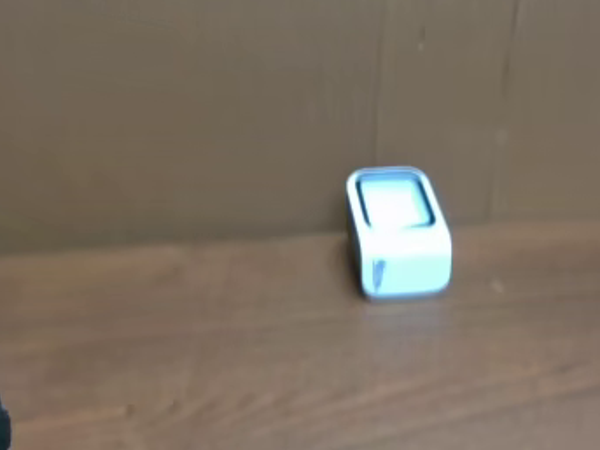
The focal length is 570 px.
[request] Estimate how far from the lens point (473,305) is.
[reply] 562 millimetres.
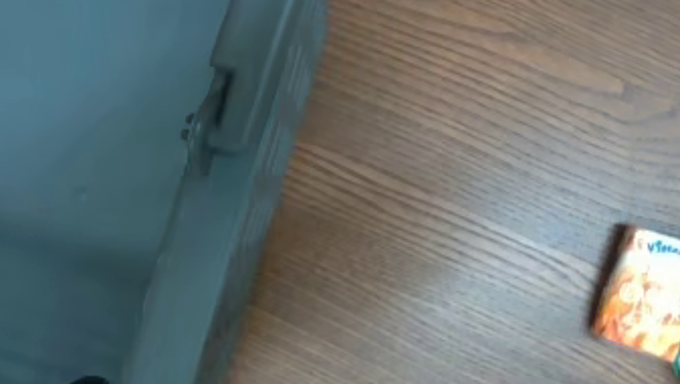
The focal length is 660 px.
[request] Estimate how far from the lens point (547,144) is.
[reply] 423 millimetres.
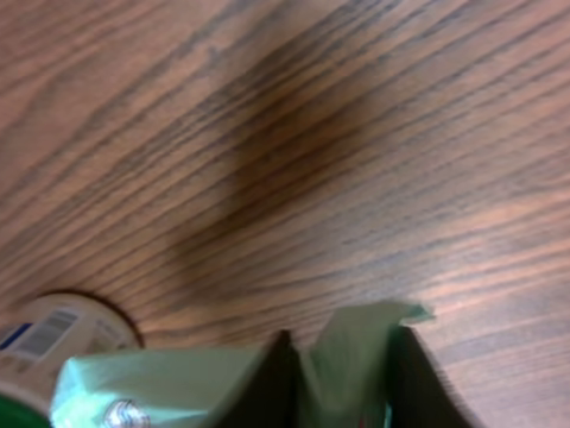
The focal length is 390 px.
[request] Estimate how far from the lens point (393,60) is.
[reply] 148 millimetres.
